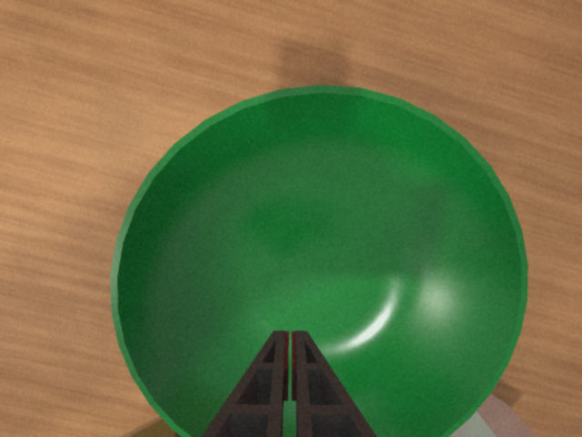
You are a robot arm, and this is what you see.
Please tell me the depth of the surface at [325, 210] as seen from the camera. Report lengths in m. 0.174 m.
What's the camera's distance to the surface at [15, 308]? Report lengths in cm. 18.3 cm.
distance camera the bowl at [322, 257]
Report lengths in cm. 17.8 cm.
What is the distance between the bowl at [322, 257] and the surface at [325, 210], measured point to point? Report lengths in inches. 1.0 in.
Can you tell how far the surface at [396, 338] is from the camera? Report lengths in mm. 181 mm.
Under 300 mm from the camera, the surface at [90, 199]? Yes.
